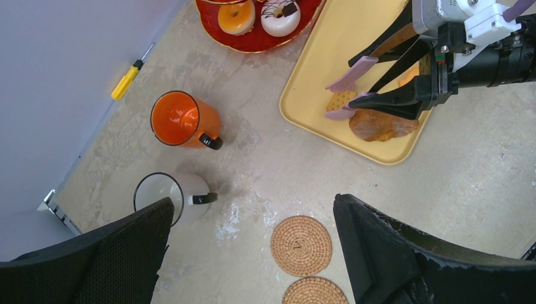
If a left-to-right scan line sweeps across the photo, does it pass the gripper before or after the brown croissant at (382, 125)?
before
If the arm was aimed at the orange mug at (183, 120) but stopped at the small square biscuit at (339, 101), on which side of its target did it miss, left or right?
right
Which appears later when sweeping across the photo from left to right, the brown croissant at (382, 125) or the orange mug at (183, 120)?
the brown croissant
To back off from the small square biscuit at (339, 101), should the gripper head right or left in the camera's view?
left
